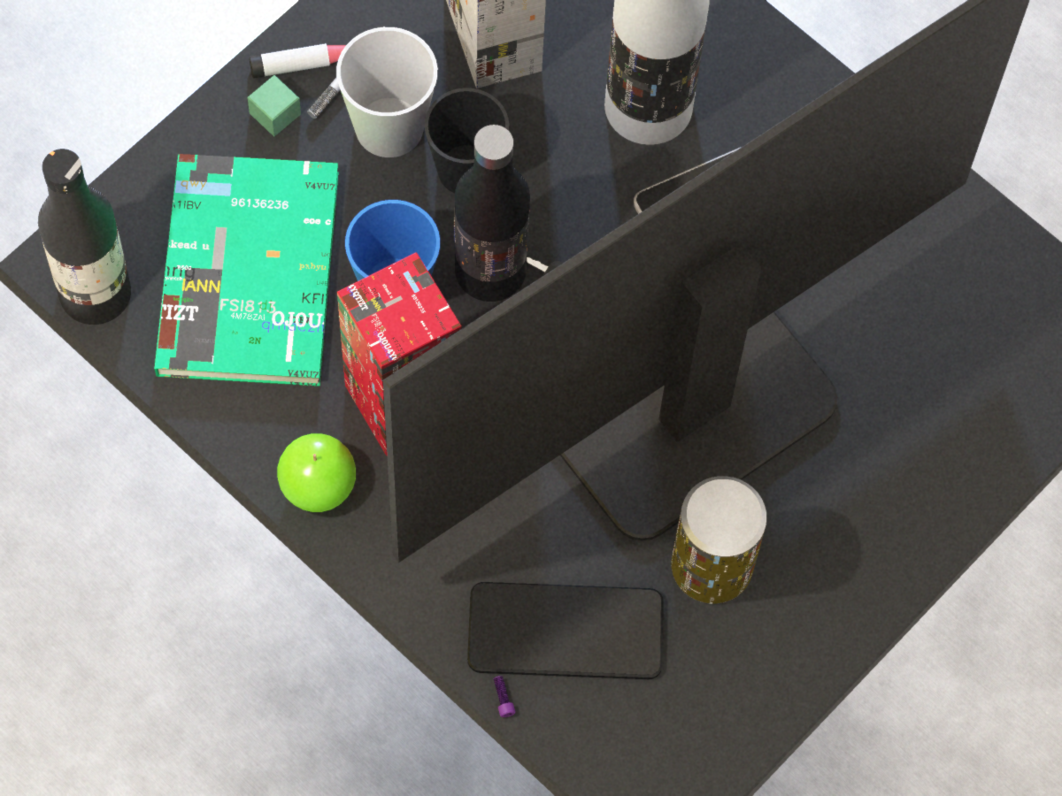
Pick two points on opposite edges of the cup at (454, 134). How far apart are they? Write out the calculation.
Actual span ~ 7.5 cm
Opposite edges: (433, 159), (489, 94)
Span in the image = sqrt((489 - 433)**2 + (159 - 94)**2) = 86 px
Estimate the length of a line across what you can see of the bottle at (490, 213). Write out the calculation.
Actual span ~ 5.8 cm
Opposite edges: (455, 213), (528, 213)
Span in the image = 528 - 455 = 73 px
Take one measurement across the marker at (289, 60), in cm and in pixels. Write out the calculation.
Actual span ~ 7.9 cm
Opposite edges: (250, 67), (341, 52)
Span in the image = sqrt((341 - 250)**2 + (67 - 52)**2) = 92 px
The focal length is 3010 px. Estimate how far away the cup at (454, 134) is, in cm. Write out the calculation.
Depth = focal length * actual span / span in the image = 3010 * 7.5 / 86 = 262.5 cm
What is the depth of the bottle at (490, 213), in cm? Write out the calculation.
Depth = focal length * actual span / span in the image = 3010 * 5.8 / 73 = 239.2 cm
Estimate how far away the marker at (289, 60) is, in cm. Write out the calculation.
Depth = focal length * actual span / span in the image = 3010 * 7.9 / 92 = 258.5 cm
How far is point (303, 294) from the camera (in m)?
2.490
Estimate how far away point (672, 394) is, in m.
2.393
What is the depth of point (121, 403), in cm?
342.4
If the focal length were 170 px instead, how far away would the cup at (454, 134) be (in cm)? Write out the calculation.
Depth = focal length * actual span / span in the image = 170 * 7.5 / 86 = 14.8 cm
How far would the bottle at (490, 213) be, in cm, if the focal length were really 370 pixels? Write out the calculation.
Depth = focal length * actual span / span in the image = 370 * 5.8 / 73 = 29.4 cm
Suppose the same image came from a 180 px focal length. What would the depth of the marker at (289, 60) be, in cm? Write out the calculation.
Depth = focal length * actual span / span in the image = 180 * 7.9 / 92 = 15.5 cm
